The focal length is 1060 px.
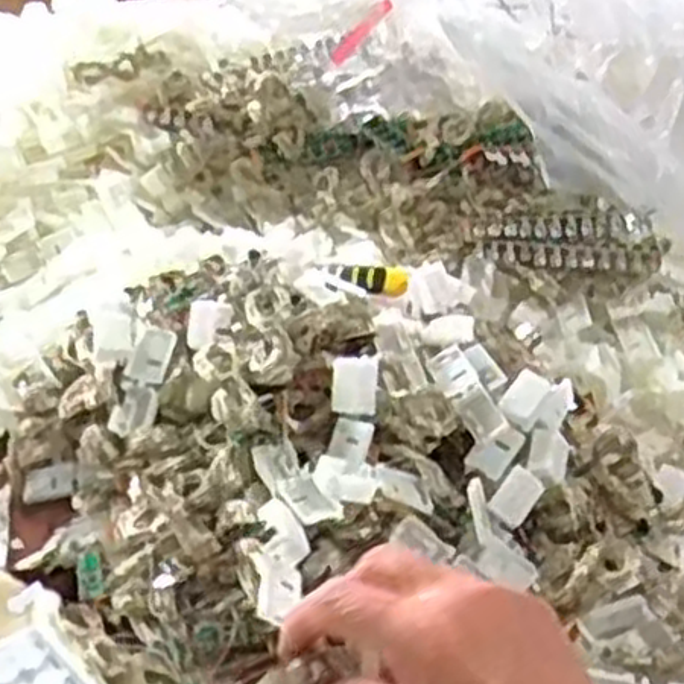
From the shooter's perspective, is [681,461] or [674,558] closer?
[674,558]

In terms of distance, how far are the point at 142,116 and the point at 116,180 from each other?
58 millimetres

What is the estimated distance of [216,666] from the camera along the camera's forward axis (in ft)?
1.491

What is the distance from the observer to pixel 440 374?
1.713 ft

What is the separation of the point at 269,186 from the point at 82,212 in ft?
0.436

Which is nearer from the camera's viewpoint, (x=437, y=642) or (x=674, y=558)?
(x=437, y=642)

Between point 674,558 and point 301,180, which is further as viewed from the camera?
point 301,180

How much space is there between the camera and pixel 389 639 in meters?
0.366

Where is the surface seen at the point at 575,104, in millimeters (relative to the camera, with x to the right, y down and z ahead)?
(144, -147, 641)

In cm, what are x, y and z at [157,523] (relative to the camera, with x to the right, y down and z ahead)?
(-8.0, 7.8, 47.0)

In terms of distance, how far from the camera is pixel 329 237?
733mm

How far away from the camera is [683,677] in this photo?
45.8cm

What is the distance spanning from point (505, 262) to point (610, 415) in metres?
0.126

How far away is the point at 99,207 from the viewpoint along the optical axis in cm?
74.5

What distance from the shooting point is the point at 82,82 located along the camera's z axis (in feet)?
2.651

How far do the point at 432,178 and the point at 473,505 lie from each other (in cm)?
31.6

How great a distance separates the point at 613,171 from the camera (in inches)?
25.88

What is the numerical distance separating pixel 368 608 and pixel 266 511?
96 mm

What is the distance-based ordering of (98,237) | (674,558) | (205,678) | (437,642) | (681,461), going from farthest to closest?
(98,237) > (681,461) > (674,558) > (205,678) > (437,642)

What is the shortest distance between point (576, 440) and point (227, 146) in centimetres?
36.6

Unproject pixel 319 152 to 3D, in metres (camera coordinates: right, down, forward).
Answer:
(-0.016, -0.141, 0.788)

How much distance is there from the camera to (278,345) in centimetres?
50.2

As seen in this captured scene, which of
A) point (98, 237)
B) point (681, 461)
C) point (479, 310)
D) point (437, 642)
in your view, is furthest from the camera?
point (98, 237)
